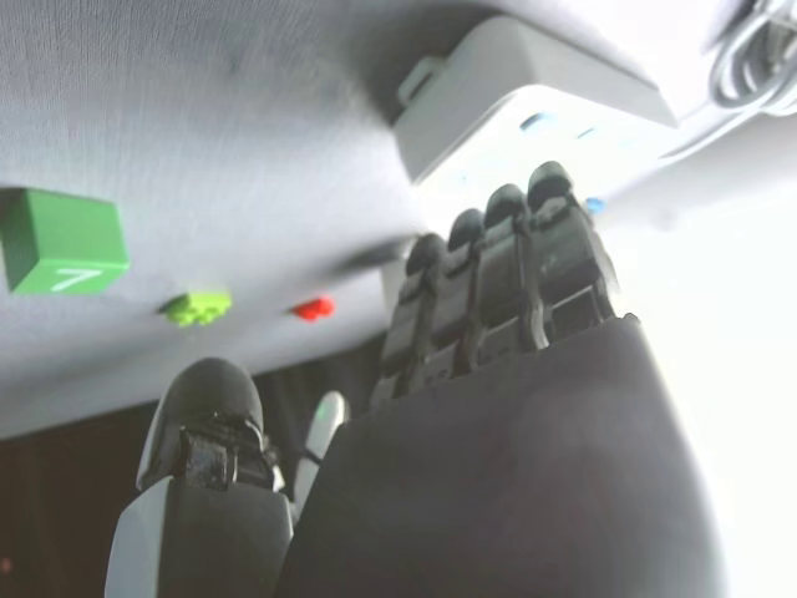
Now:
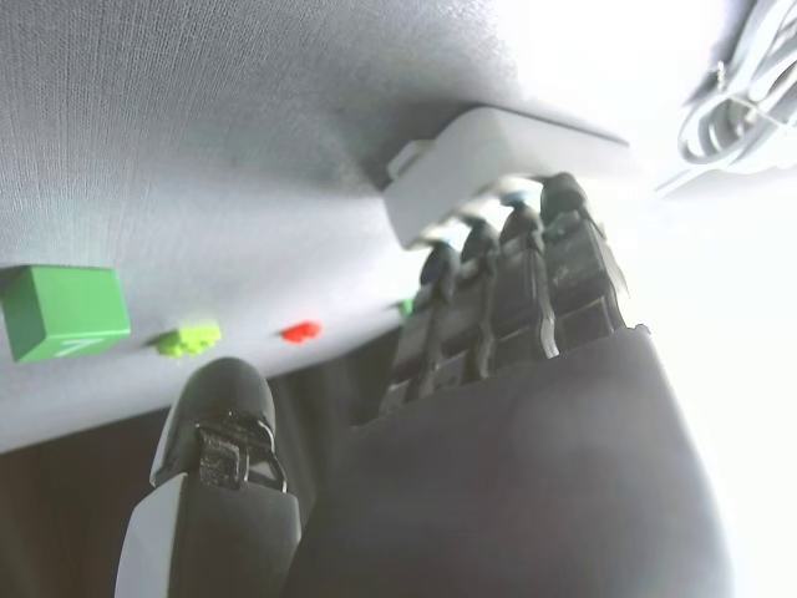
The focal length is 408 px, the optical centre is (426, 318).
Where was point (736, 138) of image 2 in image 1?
[772, 76]
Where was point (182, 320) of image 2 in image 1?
[191, 283]
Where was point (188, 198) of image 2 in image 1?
[187, 114]
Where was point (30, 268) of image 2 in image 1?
[27, 192]
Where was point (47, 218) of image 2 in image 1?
[39, 126]
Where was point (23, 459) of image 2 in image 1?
[42, 440]
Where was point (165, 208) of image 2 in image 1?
[163, 125]
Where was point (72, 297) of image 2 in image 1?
[70, 225]
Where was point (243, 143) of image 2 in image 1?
[242, 41]
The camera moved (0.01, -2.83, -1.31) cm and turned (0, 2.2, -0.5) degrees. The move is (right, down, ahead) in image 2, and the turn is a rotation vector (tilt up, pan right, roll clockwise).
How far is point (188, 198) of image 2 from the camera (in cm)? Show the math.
In image 1: (187, 114)
Lens distortion: small
Without the rotation = (187, 114) rotated by (0, -2.2, 0.5) degrees = (167, 107)
Shift in y = 107 - 198 = -91 px
Pixels from centre = 107 - 318 = -211 px
Depth = (focal length * move down - pixels from centre * move ahead) / shift = (408 * (-2.83) - (-211) * (-1.31)) / (-91) = (-1154.64 - 276.41) / (-91) = -1431.05 / (-91) = 15.7 cm
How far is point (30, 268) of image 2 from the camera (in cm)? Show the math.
In image 1: (27, 192)
Lens distortion: too large to triangulate
Depth by eye ~ 15.3 cm
